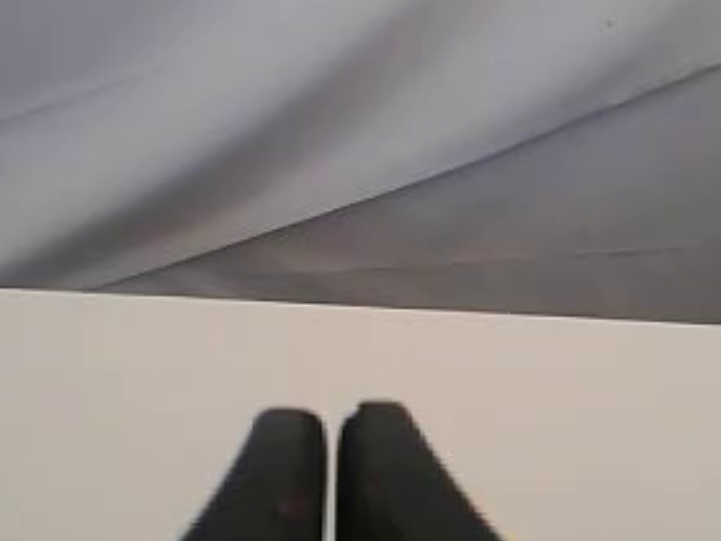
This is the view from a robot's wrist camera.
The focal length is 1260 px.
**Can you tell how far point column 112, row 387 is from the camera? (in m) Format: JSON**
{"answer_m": 0.437}

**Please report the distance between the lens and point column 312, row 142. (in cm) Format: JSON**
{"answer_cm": 73.9}

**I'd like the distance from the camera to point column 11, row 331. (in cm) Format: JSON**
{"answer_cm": 47.2}

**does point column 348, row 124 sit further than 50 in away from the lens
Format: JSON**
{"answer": false}

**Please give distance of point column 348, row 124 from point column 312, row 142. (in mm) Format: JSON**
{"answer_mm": 24}

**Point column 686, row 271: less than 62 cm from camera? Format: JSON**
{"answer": false}

